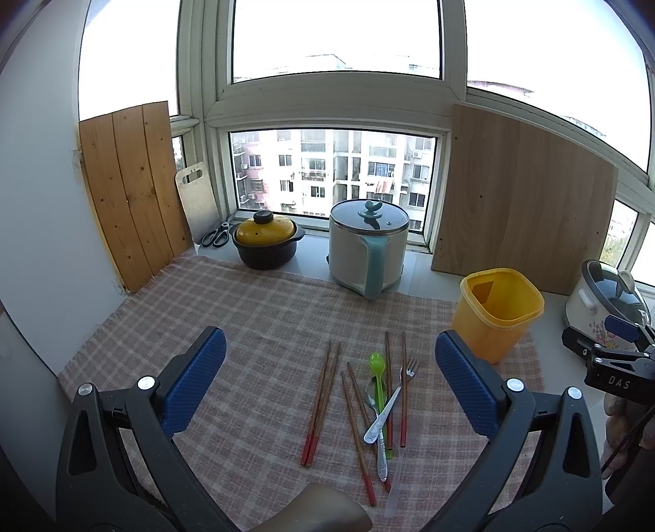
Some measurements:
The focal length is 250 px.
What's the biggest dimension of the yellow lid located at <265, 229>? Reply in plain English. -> The length of the yellow lid located at <265, 229> is about 14.7cm.
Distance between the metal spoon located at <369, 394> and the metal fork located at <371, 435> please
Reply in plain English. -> From the metal spoon located at <369, 394> to the metal fork located at <371, 435> it is 7.0cm.
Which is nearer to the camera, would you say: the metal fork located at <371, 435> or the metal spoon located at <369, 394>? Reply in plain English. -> Comparing how far the metal fork located at <371, 435> and the metal spoon located at <369, 394> are from the camera, the nearer is the metal fork.
